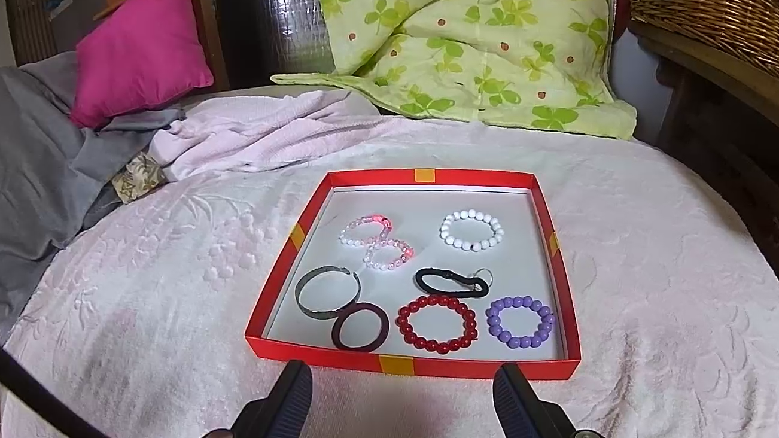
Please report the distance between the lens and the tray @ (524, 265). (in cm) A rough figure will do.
About 35 cm.

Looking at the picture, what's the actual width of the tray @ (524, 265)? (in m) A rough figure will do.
That'd be about 0.28 m.

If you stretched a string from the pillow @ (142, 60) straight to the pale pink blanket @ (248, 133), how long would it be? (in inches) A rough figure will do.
They're about 16 in apart.

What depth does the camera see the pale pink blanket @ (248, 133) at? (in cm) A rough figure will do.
The depth is 58 cm.

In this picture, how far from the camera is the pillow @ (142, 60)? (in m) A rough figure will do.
Its depth is about 0.58 m.

